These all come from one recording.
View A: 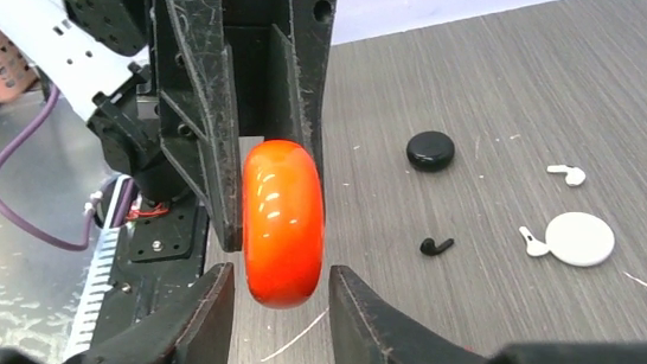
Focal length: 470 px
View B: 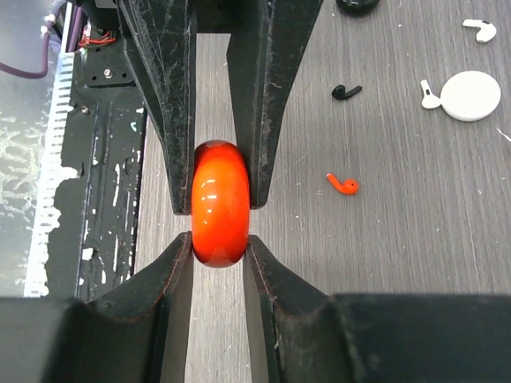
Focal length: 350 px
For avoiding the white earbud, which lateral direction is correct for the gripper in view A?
left
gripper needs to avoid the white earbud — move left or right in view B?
left
